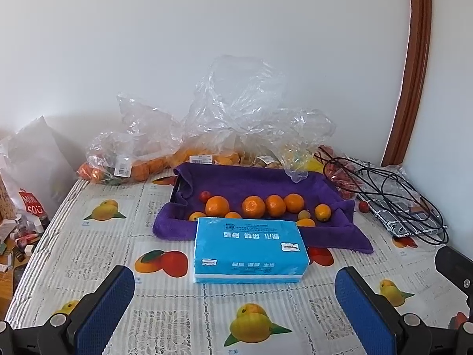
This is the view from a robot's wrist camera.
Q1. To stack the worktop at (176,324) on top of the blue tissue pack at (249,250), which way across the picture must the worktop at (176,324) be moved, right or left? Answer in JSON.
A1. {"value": "right"}

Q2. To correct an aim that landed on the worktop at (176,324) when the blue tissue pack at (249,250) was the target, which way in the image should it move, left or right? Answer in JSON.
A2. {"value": "right"}

